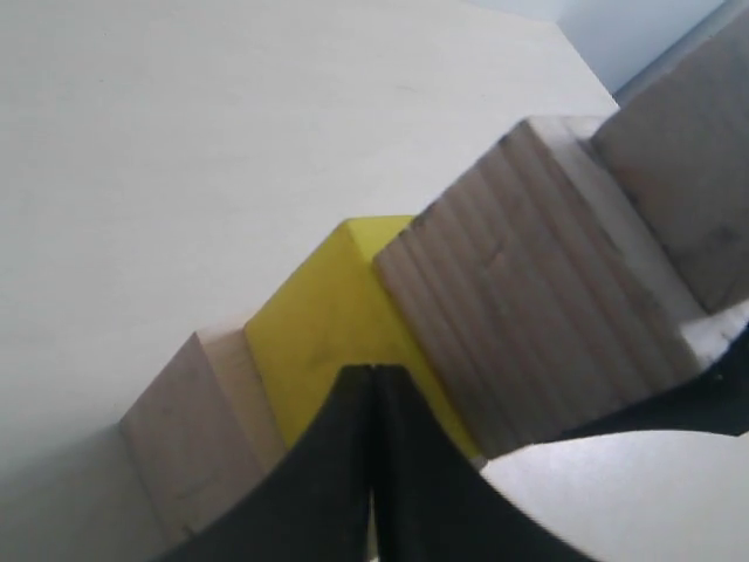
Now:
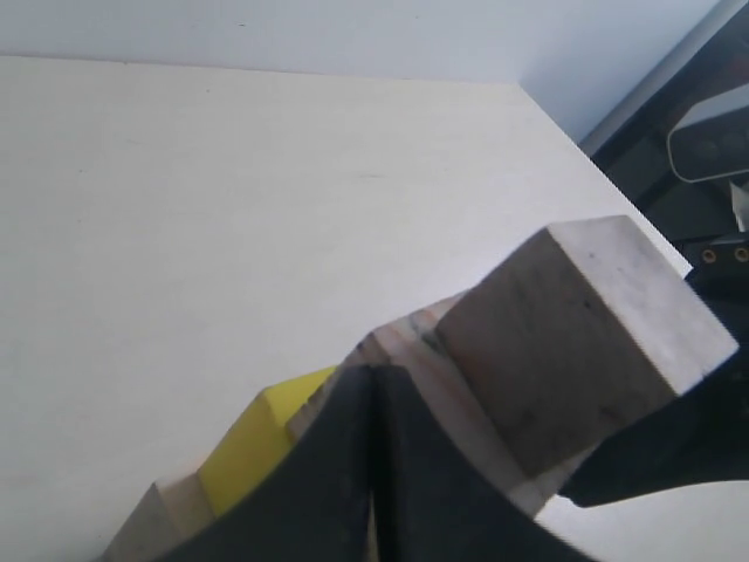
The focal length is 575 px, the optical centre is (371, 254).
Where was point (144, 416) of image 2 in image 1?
[166, 288]
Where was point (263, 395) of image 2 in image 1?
[346, 225]
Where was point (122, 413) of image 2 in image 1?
[143, 282]
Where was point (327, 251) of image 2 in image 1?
[359, 154]
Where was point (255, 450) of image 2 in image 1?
[330, 287]
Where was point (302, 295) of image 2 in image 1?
[333, 194]
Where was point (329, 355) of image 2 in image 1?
hidden
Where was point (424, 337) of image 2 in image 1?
[579, 142]
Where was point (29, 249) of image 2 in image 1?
[46, 97]
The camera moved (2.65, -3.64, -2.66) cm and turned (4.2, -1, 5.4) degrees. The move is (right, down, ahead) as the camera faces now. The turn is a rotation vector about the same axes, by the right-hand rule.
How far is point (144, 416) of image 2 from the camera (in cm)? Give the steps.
In image 1: (166, 288)
Lens distortion: small
Without the rotation = (166, 288) rotated by (-4.2, 1, -5.4) degrees = (182, 349)
Disparity in y = 349 − 416 = -67 px
Pixels from centre = 349 − 254 = 95 px
Depth = (focal length × move down − pixels from centre × move ahead) / disparity = (575 × (-3.64) − 95 × (-2.66)) / (-67) = (-2093 − (-252.7)) / (-67) = -1840.3 / (-67) = 27.5 cm
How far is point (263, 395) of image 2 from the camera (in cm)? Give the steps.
In image 1: (346, 225)
Lens distortion: small
Without the rotation = (346, 225) rotated by (-4.2, 1, -5.4) degrees = (355, 269)
Disparity in y = 269 − 395 = -126 px
Pixels from centre = 269 − 254 = 15 px
Depth = (focal length × move down − pixels from centre × move ahead) / disparity = (575 × (-3.64) − 15 × (-2.66)) / (-126) = (-2093 − (-39.9)) / (-126) = -2053.1 / (-126) = 16.3 cm
